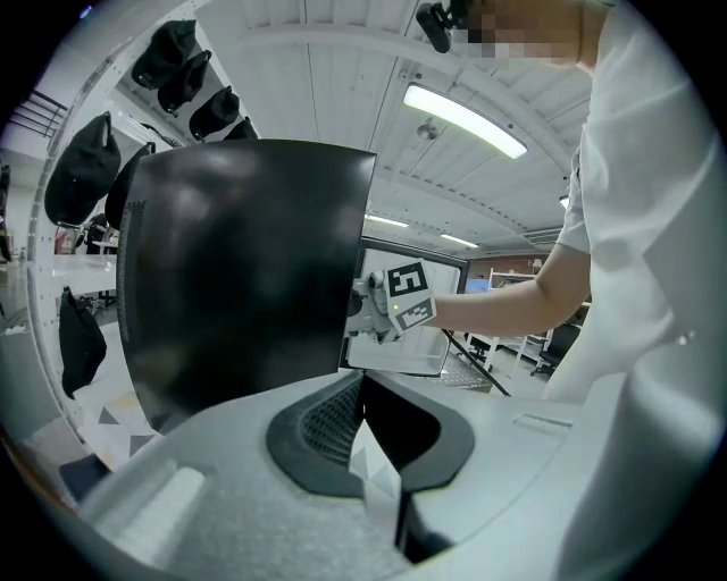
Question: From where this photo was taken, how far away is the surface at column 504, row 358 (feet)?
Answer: It's roughly 9.0 ft from the lens.

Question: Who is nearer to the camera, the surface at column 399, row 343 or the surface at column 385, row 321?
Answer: The surface at column 385, row 321 is nearer.

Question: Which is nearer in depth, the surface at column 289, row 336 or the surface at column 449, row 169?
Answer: The surface at column 289, row 336 is nearer the lens.

